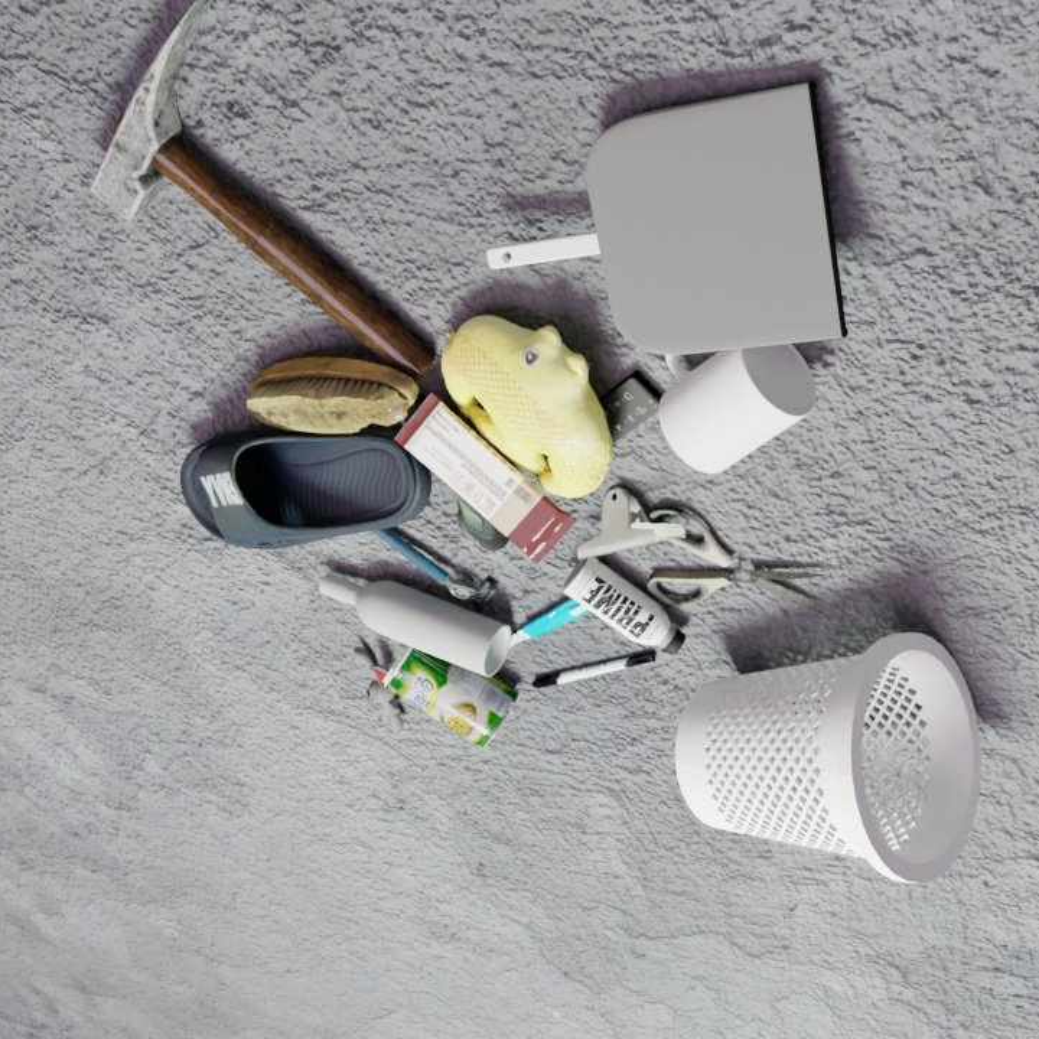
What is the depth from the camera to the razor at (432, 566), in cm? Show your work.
Edges: (374, 533), (494, 596)
Physical span parallel to the image plane ≈ 12.7 cm
Span in pixels = √((494 − 374)² + (596 − 533)²) = 136 px
Focal length ≈ 1320 px
Distance = focal length × physical span ÷ span in pixels = 1320 × 12.7 ÷ 136 = 123.3 cm
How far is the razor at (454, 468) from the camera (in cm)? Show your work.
Edges: (406, 422), (516, 542)
Physical span parallel to the image plane ≈ 13.9 cm
Span in pixels = √((516 − 406)² + (542 − 422)²) = 163 px
Distance = focal length × physical span ÷ span in pixels = 1320 × 13.9 ÷ 163 = 112.6 cm
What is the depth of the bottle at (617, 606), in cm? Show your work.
Edges: (574, 571), (680, 649)
Physical span parallel to the image plane ≈ 11.7 cm
Span in pixels = √((680 − 574)² + (649 − 571)²) = 132 px
Distance = focal length × physical span ÷ span in pixels = 1320 × 11.7 ÷ 132 = 117.0 cm
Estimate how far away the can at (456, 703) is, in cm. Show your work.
Edges: (386, 667), (500, 728)
Physical span parallel to the image plane ≈ 12.8 cm
Span in pixels = √((500 − 386)² + (728 − 667)²) = 129 px
Distance = focal length × physical span ÷ span in pixels = 1320 × 12.8 ÷ 129 = 131.0 cm
